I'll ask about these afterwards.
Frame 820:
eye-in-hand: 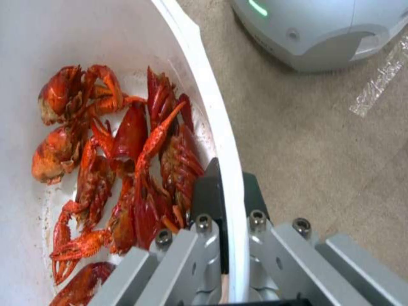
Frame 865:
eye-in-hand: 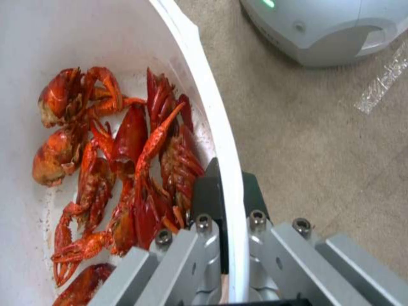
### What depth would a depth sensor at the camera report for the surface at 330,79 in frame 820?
24.9 inches.

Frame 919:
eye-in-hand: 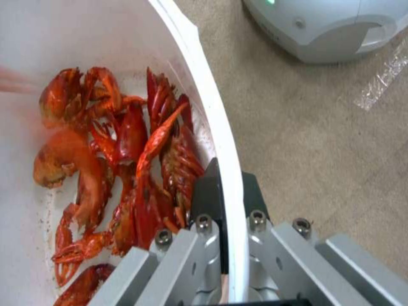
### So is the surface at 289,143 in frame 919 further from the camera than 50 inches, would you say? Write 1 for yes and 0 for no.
0

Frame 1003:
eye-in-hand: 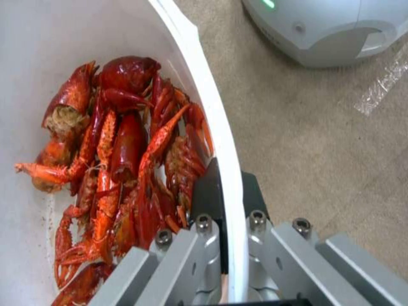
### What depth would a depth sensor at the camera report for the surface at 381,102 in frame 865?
23.4 inches or so.

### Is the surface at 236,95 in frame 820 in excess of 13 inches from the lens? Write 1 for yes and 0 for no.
1

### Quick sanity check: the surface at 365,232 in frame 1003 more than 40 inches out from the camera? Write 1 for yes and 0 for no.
0

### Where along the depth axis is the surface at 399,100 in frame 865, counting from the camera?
22.9 inches or so.

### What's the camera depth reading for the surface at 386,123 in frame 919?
Depth: 23.3 inches.

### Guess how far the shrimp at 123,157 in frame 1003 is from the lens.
7.5 inches.

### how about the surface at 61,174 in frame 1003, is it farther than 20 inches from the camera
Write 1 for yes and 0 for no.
0

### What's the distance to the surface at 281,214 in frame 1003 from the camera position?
Somewhere near 26.8 inches.

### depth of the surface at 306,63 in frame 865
About 24.0 inches.

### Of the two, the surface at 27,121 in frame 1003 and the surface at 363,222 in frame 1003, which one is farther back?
The farther one is the surface at 363,222 in frame 1003.

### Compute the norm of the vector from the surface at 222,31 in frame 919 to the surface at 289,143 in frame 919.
Close to 15.0 inches.

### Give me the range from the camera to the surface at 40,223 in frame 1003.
Approximately 8.7 inches.

